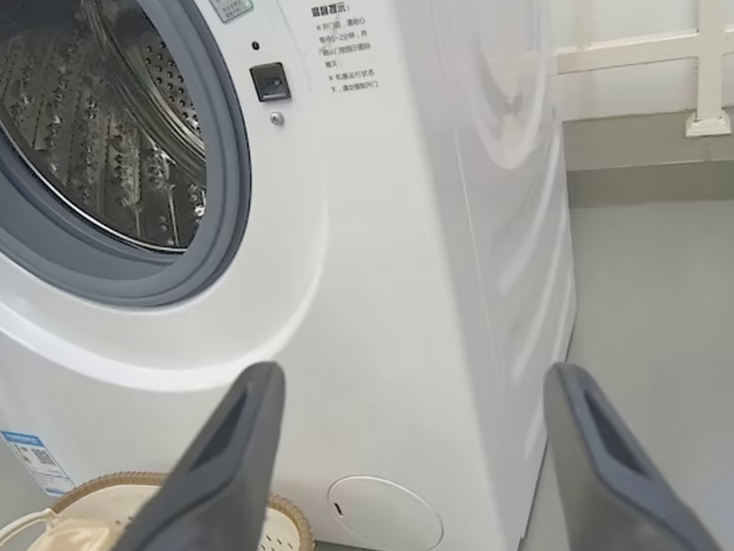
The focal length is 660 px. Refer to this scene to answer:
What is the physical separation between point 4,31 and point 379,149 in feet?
1.489

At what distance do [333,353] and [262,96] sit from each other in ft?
0.587

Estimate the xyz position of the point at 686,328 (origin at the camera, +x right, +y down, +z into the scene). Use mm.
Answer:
(378, 63, 761)

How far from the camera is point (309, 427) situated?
51.6 centimetres

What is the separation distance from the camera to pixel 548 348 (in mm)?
647

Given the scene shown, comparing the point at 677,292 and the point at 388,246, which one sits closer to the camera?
the point at 388,246

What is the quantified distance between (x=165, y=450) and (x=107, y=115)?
0.370 metres

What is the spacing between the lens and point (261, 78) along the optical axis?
1.247ft

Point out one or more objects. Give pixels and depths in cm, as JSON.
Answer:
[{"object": "white railing", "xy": [713, 38], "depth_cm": 94.6}]

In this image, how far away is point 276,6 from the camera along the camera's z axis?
35.2 centimetres

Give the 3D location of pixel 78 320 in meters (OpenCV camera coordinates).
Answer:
(-0.254, 0.040, 0.587)

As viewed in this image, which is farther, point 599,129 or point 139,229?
point 599,129

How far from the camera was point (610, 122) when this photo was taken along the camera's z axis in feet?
3.751

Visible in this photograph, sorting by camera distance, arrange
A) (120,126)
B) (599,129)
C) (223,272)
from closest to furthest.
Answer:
(223,272), (120,126), (599,129)

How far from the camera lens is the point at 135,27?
0.718 m

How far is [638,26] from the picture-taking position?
3.297 feet

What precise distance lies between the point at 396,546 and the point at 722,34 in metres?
0.854

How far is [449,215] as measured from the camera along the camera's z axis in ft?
1.248
